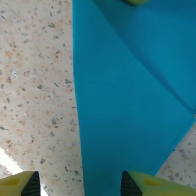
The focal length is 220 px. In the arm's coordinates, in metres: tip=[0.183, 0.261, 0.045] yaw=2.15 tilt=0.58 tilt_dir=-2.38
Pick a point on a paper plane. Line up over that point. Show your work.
Paper plane: pixel (134, 91)
Spot straight below the gripper: (87, 167)
Gap right in the picture ≈ 0.026 m
Gap up in the picture ≈ 0.042 m
Picture right, in the arm's axes = (cos(yaw), sin(yaw)) = (cos(2.15), sin(2.15)) = (-0.547, 0.837)
Picture up, in the arm's axes = (-sin(yaw), cos(yaw)) = (-0.837, -0.547)
Move = gap right × picture right + gap up × picture up = 0.026 × (-0.547, 0.837) + 0.042 × (-0.837, -0.547) = (-0.049, -0.001) m
New position = tip + move = (0.183, 0.261) + (-0.049, -0.001) = (0.134, 0.260) m
Distance to move = √((-0.049)² + (-0.001)²) = 0.049 m
Lined up to begin with (within 0.02 m)? 0.049 ≥ 0.02, so no
